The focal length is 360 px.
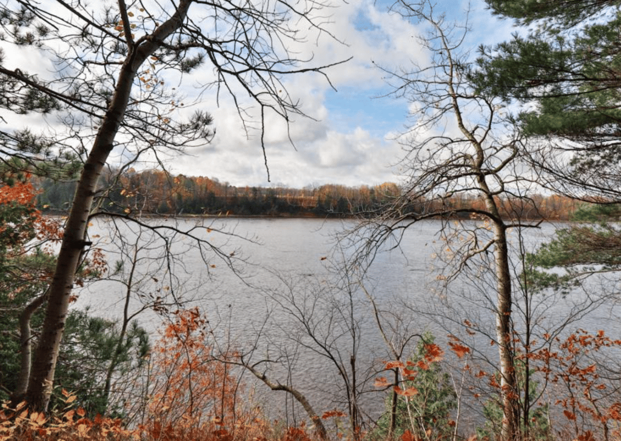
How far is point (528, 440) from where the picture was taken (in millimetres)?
2990

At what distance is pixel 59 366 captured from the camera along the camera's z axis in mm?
6234

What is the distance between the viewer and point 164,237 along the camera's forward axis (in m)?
3.00

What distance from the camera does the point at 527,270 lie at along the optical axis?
7.74 metres

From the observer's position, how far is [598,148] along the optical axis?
6555 millimetres

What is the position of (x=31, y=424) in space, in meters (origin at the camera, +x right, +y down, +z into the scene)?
(-1.75, 1.28, 2.26)

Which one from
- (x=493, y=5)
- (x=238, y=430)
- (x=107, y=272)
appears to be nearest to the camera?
(x=238, y=430)

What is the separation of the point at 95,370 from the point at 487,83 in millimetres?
7520

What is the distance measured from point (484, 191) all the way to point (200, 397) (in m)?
8.67

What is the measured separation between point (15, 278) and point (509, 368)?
24.6 feet

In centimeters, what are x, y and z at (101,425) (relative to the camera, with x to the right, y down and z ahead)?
(-178, 175, 307)

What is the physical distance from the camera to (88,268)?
308 inches

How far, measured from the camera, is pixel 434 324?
14.2m

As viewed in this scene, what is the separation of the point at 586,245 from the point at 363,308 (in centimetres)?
858

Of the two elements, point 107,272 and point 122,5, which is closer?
point 122,5

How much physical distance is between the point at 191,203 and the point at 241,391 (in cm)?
1019

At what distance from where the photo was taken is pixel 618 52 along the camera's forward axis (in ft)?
17.0

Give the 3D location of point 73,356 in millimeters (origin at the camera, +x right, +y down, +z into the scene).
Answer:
(-4504, 2589, 6836)

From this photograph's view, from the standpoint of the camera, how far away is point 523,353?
22.0 ft

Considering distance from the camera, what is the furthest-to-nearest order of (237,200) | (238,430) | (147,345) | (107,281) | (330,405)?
1. (237,200)
2. (107,281)
3. (330,405)
4. (147,345)
5. (238,430)

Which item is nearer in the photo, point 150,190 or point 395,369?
point 395,369

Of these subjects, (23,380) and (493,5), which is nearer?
(23,380)

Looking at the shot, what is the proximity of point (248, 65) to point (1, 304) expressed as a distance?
6.21 meters
